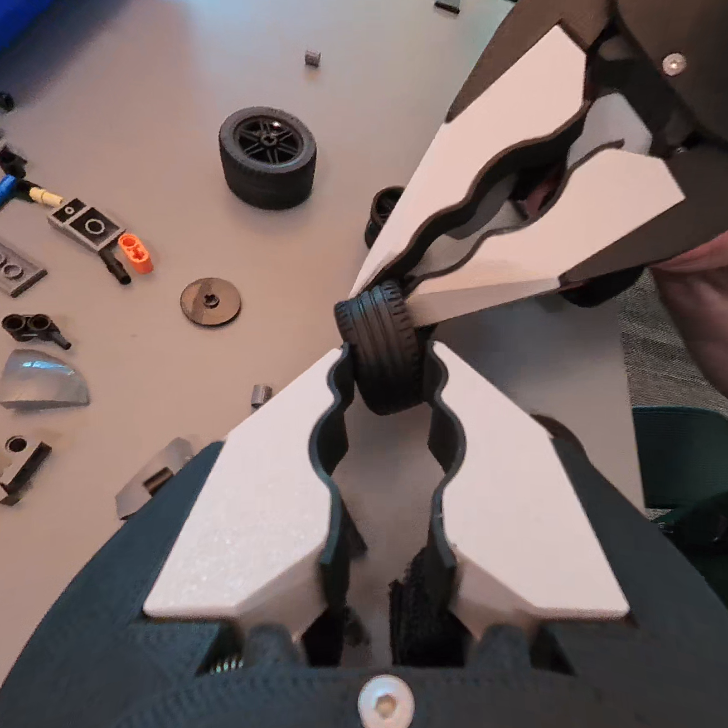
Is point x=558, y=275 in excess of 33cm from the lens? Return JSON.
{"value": false}

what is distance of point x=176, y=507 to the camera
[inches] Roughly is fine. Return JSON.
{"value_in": 3}

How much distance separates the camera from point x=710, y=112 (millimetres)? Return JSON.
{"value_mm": 123}

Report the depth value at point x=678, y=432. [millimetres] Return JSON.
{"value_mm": 397}

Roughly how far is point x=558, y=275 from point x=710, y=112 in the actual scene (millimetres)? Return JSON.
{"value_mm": 56}

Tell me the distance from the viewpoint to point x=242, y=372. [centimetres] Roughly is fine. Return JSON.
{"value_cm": 19}

